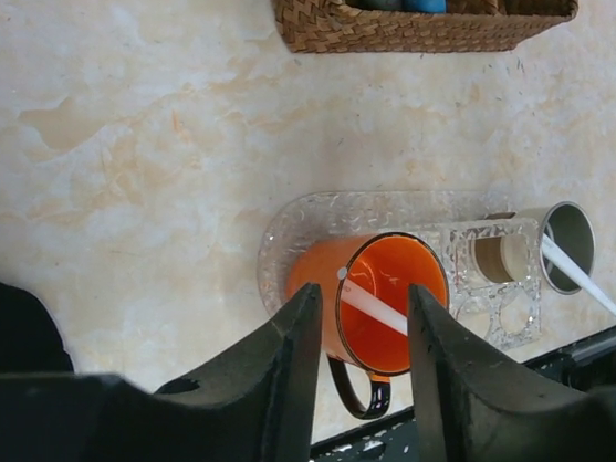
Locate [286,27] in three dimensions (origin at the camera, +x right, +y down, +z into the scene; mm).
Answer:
(-14, -148, 351)

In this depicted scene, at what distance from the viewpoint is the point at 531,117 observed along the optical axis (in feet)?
1.602

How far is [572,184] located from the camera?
0.518 m

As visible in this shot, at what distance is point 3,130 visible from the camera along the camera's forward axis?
0.287m

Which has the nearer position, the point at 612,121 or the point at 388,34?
the point at 388,34

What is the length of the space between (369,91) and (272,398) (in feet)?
1.199

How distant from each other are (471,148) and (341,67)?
0.506 feet

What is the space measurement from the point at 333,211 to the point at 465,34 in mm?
181

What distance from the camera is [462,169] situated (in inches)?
17.41

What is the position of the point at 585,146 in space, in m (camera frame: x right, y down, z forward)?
(0.329, -0.101, 0.531)

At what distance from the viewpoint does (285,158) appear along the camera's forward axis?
0.362 m

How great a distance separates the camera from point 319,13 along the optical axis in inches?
12.34

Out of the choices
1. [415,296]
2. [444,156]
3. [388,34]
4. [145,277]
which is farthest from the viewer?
[444,156]

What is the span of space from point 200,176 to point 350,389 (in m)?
0.180

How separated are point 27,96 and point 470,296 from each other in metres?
0.374

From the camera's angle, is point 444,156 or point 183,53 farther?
point 444,156

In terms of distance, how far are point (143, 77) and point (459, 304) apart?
0.318m

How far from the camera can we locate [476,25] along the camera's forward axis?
363 mm

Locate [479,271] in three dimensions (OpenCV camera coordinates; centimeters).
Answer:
(16.4, 3.9, 44.0)

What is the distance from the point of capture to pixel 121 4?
0.316 m

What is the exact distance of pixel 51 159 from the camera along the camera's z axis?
0.297m

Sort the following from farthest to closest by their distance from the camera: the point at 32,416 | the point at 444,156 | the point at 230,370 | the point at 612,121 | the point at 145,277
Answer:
the point at 612,121 > the point at 444,156 > the point at 145,277 > the point at 230,370 > the point at 32,416
